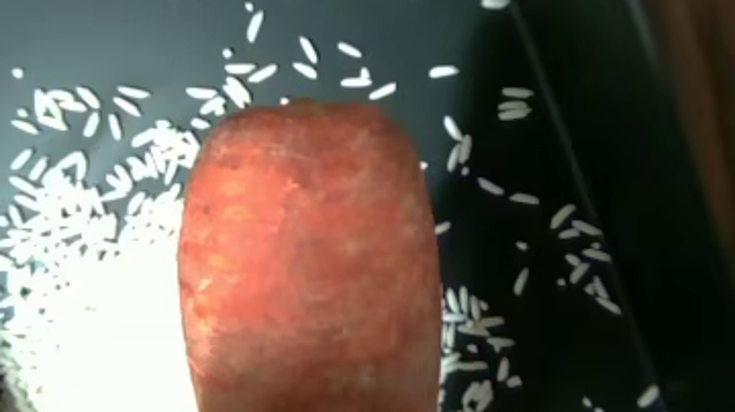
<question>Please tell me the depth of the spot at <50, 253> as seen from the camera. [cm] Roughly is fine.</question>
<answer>16</answer>
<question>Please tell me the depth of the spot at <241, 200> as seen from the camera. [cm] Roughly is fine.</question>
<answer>7</answer>
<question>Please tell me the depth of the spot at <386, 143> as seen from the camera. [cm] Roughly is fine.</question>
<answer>7</answer>
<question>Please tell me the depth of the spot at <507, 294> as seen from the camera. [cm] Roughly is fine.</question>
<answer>17</answer>
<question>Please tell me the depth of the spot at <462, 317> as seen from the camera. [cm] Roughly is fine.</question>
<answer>17</answer>
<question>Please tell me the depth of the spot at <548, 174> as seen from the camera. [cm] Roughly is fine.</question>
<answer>16</answer>
